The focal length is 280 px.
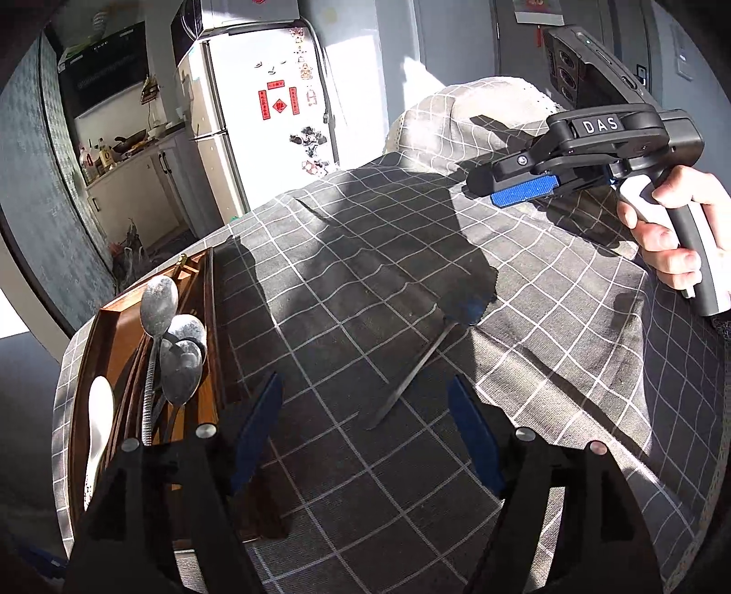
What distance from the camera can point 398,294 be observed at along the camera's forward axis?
0.224m

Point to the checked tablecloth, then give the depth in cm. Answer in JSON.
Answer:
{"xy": [366, 238], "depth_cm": 28.9}

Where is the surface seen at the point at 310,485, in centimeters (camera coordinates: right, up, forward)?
(-2.9, -9.9, 12.7)

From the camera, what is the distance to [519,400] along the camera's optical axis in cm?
14.6

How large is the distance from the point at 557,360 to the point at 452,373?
7.9cm

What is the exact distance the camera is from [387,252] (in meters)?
0.265

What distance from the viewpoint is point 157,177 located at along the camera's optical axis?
4.569 ft

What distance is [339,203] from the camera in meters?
0.360

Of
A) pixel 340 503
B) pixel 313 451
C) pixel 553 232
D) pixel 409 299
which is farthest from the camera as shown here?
pixel 553 232

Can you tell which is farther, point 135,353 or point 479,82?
point 479,82

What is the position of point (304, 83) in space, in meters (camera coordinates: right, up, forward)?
(-0.187, 0.696, 0.681)

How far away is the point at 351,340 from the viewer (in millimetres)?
197

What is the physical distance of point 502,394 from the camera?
151 millimetres

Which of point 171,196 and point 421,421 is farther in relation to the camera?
point 171,196

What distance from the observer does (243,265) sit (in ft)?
0.924

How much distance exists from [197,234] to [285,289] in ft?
5.056

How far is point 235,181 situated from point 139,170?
134.0cm

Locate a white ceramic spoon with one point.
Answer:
(98, 416)

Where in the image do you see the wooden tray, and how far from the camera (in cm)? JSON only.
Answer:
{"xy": [211, 326], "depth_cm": 18.3}

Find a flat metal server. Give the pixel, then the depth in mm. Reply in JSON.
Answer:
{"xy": [429, 352], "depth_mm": 181}

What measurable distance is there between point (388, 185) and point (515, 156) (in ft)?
0.925
